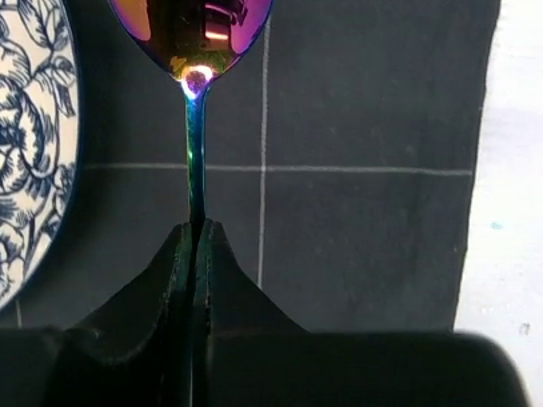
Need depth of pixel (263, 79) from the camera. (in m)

0.182 m.

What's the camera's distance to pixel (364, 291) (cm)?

I'd say 20.9 cm.

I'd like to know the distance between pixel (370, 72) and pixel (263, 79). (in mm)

~36 mm

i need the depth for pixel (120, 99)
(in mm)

About 182 mm from the camera.

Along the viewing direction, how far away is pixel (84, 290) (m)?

Looks like 0.206 m.

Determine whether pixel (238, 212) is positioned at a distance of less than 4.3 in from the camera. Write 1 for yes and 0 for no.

0

